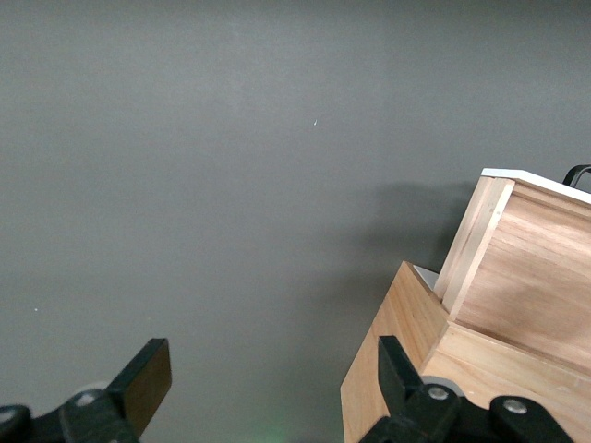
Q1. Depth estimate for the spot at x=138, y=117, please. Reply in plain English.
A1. Measured from the camera, the spot at x=138, y=117 is 0.545m away.

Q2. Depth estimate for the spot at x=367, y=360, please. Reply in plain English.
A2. Measured from the camera, the spot at x=367, y=360 is 0.549m away.

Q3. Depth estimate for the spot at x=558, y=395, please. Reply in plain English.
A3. Measured from the camera, the spot at x=558, y=395 is 0.371m away.

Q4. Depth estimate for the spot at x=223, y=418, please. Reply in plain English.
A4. Measured from the camera, the spot at x=223, y=418 is 0.663m away.

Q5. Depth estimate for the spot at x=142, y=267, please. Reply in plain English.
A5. Measured from the camera, the spot at x=142, y=267 is 0.602m away.

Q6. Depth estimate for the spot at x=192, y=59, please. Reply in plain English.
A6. Measured from the camera, the spot at x=192, y=59 is 0.521m away.

